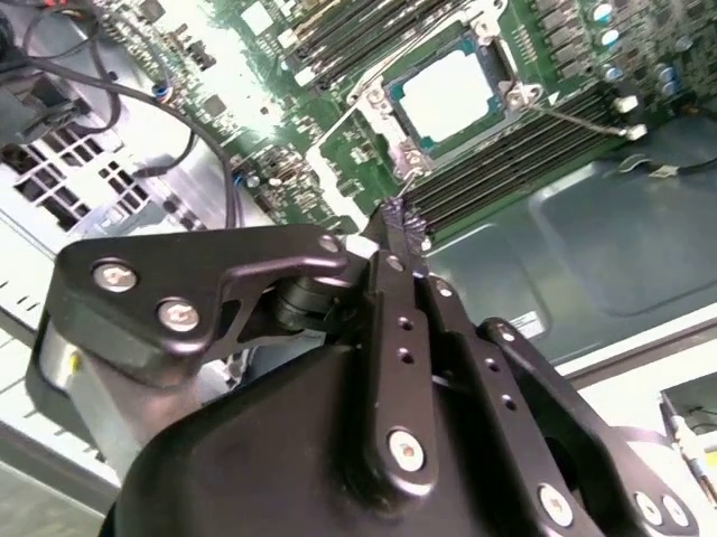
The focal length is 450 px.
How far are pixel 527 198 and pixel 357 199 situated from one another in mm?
117

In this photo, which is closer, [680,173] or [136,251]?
[136,251]

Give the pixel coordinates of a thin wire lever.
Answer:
[586,125]

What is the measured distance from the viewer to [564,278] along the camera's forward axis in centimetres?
23.9

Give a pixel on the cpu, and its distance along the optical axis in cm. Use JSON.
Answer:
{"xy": [448, 91], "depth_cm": 26.0}

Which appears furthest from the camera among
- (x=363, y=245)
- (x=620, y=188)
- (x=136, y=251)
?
(x=620, y=188)

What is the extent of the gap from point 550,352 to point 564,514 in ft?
0.510

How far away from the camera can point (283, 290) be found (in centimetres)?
10.7

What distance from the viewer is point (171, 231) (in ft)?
0.763

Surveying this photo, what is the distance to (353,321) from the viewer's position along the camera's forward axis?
0.108m

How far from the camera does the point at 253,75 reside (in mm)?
264

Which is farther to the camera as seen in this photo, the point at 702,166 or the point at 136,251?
the point at 702,166

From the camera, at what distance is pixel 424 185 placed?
30.1 centimetres

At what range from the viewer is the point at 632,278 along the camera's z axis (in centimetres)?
21.4

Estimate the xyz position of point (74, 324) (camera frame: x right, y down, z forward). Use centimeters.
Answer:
(-4.4, 0.9, 6.8)

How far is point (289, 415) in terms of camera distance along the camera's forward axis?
0.068m

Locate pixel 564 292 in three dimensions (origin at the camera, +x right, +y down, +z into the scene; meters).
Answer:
(0.108, 0.014, 0.231)

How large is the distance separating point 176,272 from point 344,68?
0.215 m

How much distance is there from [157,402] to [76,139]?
275mm
